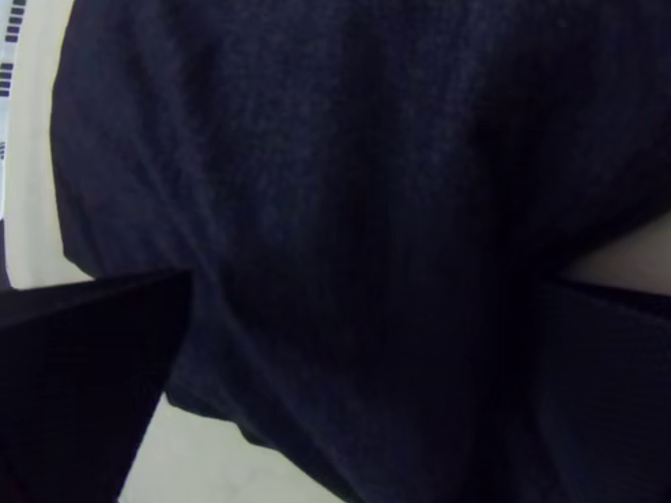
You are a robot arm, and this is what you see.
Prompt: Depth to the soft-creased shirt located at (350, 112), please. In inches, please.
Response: 4.1 in

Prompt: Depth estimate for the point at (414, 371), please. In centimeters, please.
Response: 10.3 cm

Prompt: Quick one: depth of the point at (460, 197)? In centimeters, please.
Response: 9.0 cm

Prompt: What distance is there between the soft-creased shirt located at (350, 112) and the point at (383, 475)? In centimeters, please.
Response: 9.1 cm

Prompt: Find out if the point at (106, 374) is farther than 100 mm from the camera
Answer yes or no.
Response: No

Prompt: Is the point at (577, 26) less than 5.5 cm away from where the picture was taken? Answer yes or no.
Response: No

